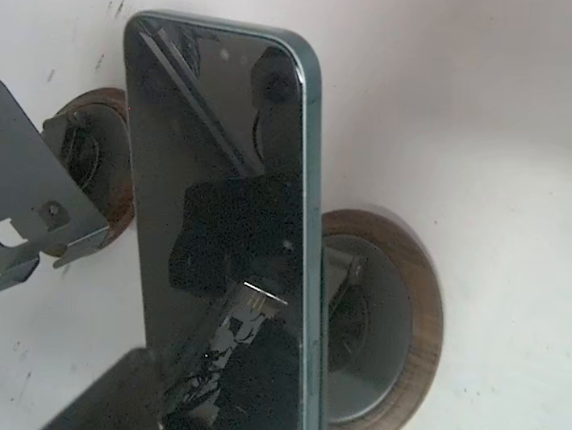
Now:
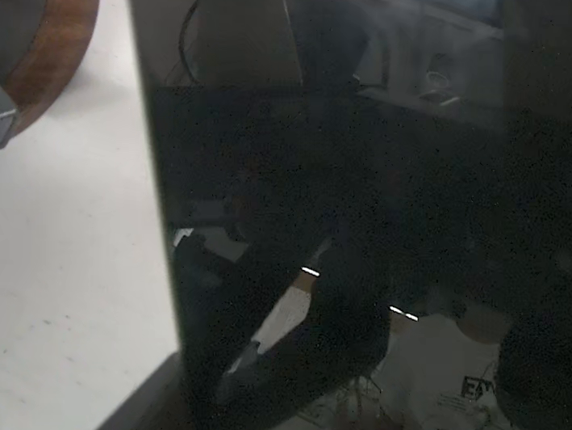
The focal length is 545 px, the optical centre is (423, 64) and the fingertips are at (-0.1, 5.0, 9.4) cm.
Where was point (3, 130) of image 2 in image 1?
[102, 238]
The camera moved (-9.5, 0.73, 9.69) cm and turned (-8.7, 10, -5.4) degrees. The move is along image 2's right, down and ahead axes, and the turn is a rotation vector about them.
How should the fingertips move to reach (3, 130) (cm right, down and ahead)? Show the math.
In image 1: (102, 238)
Lens distortion: small
Without the rotation = (102, 238) rotated by (8.7, -10, 5.4) degrees = (-41, 129)
Parallax in x = -41 - 3 = -44 px
Pixels from centre = -41 - 423 = -464 px
Depth = (focal length * move right - pixels from centre * move ahead) / parallax = (545 * (-9.5) - (-464) * 9.69) / (-44) = (-5177.5 - (-4496.16)) / (-44) = -681.34 / (-44) = 15.5 cm
Right of the camera = (x - centre x) * depth / focal length = (3 - 423) * 15.5 / 545 = -11.9 cm
Down from the camera = (y - centre y) * depth / focal length = (130 - 64) * 15.5 / 545 = 1.9 cm
From the fingertips = (right, down, depth) - fingertips = (-11.9, 1.9, 15.5) - (-0.1, 5.0, 9.4) = (-11.8, -3.1, 6.1) cm
Between the fingers? no
